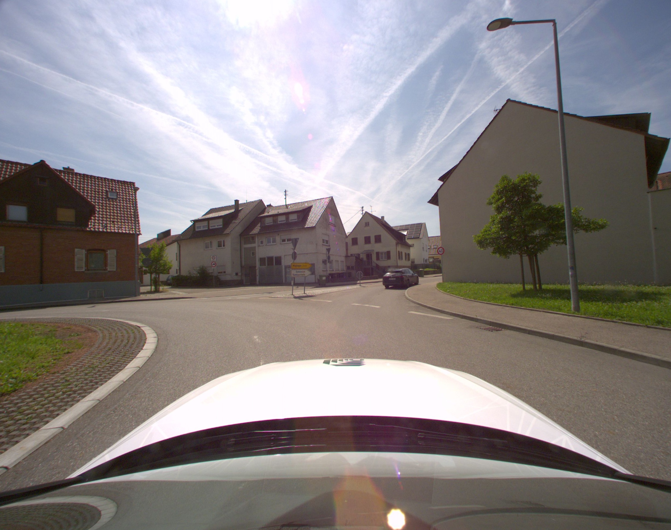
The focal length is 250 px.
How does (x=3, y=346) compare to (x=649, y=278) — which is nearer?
(x=3, y=346)

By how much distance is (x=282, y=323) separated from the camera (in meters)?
7.22

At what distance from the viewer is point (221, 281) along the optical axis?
3047cm

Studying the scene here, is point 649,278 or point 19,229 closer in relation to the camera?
point 649,278

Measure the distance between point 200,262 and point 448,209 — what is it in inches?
1149

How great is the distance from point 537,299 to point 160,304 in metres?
16.2

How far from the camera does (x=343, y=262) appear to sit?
35.7 m

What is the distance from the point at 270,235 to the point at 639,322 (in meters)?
29.4

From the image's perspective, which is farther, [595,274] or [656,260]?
[595,274]

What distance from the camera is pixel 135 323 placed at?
7094 millimetres

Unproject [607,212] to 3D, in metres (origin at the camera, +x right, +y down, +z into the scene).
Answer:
(13.53, -2.57, 12.72)

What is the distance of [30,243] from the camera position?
1545 cm

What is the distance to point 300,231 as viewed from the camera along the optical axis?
2883 centimetres

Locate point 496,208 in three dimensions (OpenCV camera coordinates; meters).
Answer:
(6.83, -2.35, 11.00)

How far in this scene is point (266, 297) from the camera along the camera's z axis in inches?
602

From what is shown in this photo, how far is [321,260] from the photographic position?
95.5 feet

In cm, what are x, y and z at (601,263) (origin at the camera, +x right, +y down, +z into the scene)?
(1343, 0, 1289)

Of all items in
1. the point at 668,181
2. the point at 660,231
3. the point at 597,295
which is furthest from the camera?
the point at 668,181

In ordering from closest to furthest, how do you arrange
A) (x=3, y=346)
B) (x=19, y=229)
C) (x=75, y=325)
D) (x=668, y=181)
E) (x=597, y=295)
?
(x=3, y=346) → (x=75, y=325) → (x=597, y=295) → (x=19, y=229) → (x=668, y=181)

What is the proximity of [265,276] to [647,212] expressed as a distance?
3041cm

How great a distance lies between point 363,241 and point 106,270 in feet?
101

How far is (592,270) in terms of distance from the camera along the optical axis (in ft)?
43.1

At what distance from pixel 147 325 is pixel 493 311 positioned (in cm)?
999
